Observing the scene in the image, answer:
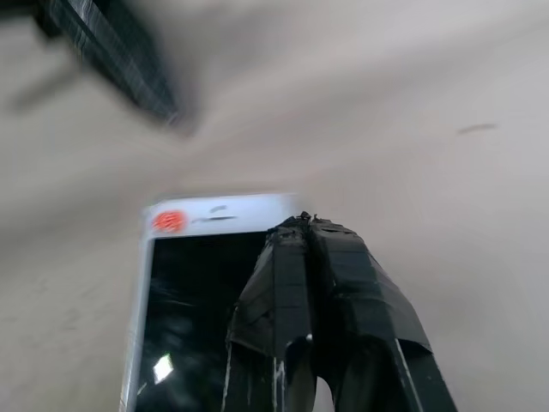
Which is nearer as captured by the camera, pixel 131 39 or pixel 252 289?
pixel 252 289

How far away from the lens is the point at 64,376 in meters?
0.110

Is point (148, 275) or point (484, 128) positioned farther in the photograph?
point (484, 128)

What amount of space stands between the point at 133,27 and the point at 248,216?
3.70 inches

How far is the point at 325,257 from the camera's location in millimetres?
69

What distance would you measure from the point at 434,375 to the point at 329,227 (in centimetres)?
3.8

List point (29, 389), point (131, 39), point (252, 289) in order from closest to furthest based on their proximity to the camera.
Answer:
point (252, 289) < point (29, 389) < point (131, 39)

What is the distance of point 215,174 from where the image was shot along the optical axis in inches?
5.63

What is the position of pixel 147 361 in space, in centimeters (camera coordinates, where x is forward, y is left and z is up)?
(11.1, 4.0, -5.1)

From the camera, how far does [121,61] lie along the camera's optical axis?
0.442 ft

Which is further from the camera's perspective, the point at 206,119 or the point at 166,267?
the point at 206,119

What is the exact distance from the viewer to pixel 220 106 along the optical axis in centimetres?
15.8

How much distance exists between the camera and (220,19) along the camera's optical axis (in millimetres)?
179

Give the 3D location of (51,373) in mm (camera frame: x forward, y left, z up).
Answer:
(110, 72, -55)

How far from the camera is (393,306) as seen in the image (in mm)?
61

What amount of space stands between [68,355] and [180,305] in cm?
4.0

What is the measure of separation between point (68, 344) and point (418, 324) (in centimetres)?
11.3

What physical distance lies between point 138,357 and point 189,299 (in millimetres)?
24

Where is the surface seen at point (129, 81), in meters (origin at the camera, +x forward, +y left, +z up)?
(0.135, 0.056, 0.049)

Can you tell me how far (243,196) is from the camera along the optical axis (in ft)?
0.450

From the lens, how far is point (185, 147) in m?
0.148

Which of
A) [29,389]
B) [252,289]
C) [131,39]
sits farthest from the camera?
[131,39]
